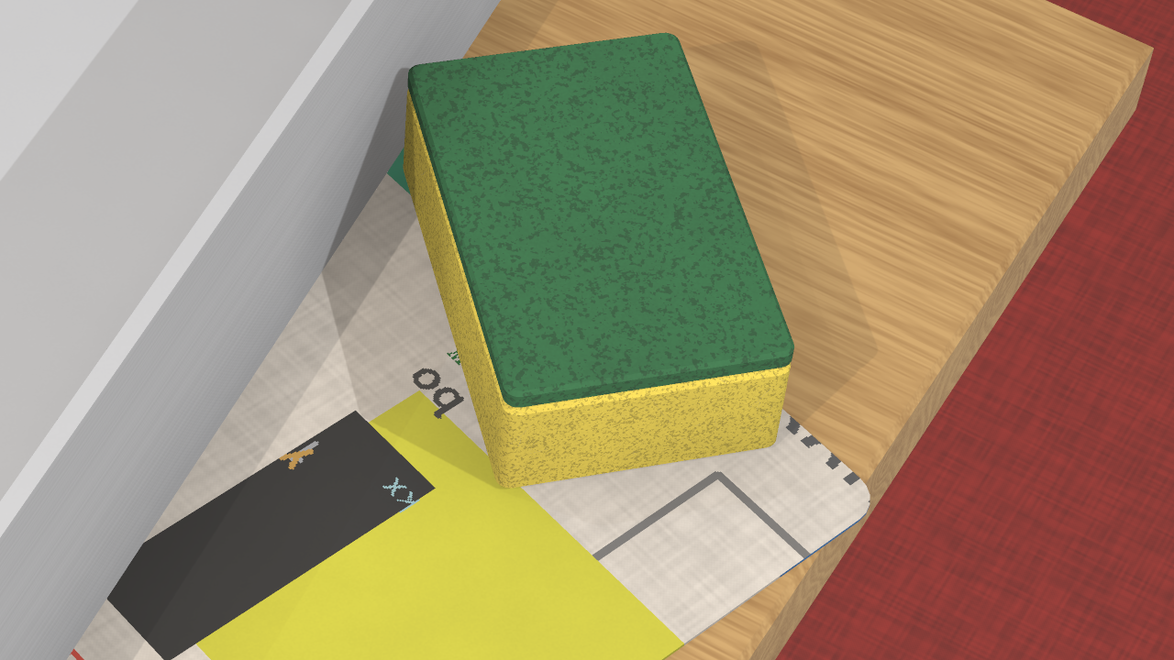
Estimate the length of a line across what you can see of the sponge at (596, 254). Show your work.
Real size ≈ 7.9 cm
Edge pixels: (442, 300), (743, 211)
Size in the image = √((743 − 442)² + (300 − 211)²) = 314 px
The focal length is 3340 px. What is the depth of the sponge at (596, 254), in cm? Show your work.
Distance = focal length × real size / size in the image = 3340 × 7.9 / 314 = 84.0 cm
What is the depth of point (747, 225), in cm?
82.5
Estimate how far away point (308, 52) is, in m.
0.901
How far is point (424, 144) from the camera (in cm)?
84.4
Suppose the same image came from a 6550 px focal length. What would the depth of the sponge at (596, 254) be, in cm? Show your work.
Distance = focal length × real size / size in the image = 6550 × 7.9 / 314 = 164.8 cm
